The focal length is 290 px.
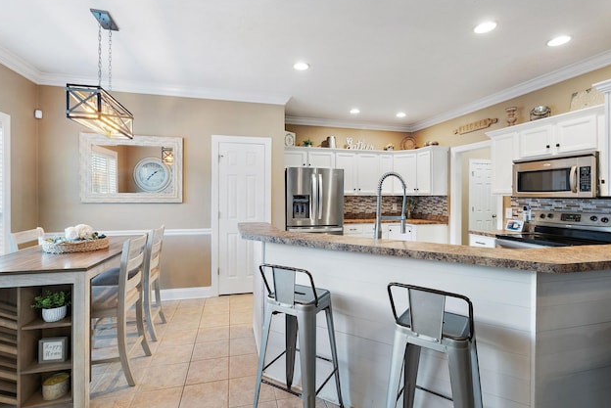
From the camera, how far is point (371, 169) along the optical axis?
5.13 metres

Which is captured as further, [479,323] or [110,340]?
[110,340]

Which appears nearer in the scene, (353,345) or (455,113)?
(353,345)

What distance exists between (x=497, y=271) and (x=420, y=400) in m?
0.82

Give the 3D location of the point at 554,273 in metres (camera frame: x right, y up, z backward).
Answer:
(1.02, -0.28, -1.18)

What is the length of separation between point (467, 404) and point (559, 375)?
55 cm

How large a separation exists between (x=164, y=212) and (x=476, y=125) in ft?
14.4

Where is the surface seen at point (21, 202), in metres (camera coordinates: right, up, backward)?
(-2.92, 0.02, -3.02)

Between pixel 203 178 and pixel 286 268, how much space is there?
2658 millimetres

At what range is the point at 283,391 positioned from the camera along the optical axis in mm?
1967

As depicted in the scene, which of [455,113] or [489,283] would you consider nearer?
[489,283]

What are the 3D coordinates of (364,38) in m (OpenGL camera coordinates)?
(0.50, 1.40, -2.46)

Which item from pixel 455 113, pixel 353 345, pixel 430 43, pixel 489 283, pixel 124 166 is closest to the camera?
pixel 489 283

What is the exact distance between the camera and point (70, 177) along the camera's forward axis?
3.38 metres

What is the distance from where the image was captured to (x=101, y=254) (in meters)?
2.07

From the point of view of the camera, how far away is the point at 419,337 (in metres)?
1.19

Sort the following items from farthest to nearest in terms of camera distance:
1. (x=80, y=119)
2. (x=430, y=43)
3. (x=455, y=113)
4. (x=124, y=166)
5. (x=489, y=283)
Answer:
(x=455, y=113) → (x=124, y=166) → (x=430, y=43) → (x=80, y=119) → (x=489, y=283)

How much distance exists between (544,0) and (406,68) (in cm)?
124

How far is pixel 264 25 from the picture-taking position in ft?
7.54

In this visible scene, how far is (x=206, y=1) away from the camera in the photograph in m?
2.00

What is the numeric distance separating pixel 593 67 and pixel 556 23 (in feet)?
3.48

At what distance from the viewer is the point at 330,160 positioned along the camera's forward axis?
16.0 ft

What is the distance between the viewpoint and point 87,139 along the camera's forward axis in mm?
3414
